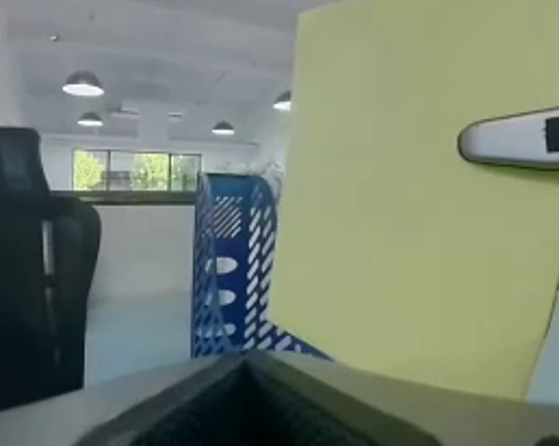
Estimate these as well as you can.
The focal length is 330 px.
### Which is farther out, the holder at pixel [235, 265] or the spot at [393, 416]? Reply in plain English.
Farther: the holder at pixel [235, 265]

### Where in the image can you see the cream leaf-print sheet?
I'd need a view that shows the cream leaf-print sheet, and this one doesn't.

